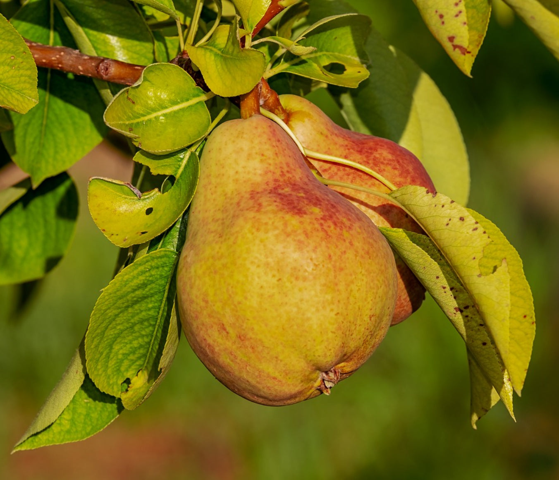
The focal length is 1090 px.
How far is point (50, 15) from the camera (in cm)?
44.3
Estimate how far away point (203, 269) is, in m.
0.341
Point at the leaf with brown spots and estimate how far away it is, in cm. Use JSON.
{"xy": [471, 285], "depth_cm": 34.6}
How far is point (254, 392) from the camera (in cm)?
34.8
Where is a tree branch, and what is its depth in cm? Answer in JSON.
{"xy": [84, 63], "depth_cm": 39.5}
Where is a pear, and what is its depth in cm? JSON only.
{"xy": [279, 271], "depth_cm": 33.4}
